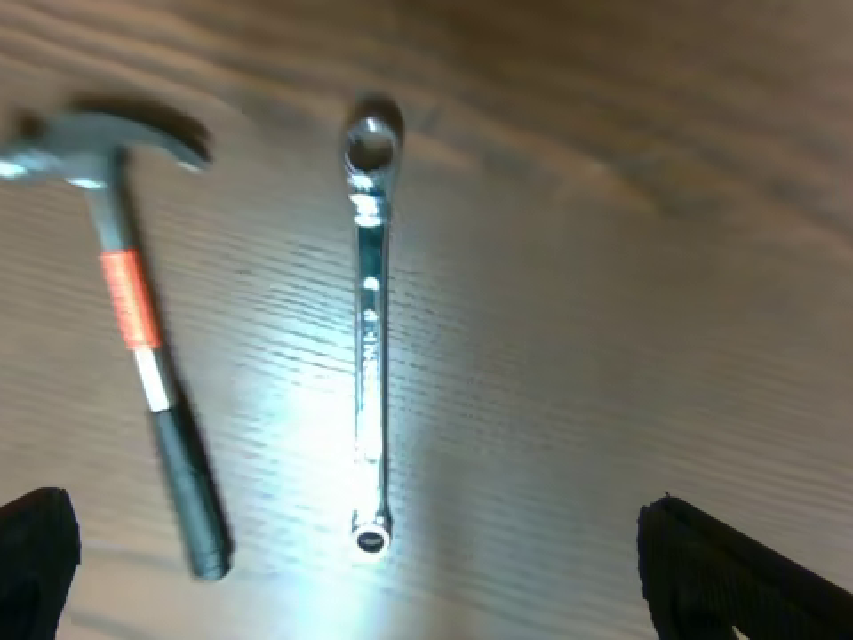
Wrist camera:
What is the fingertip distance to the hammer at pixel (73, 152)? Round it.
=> 6 inches
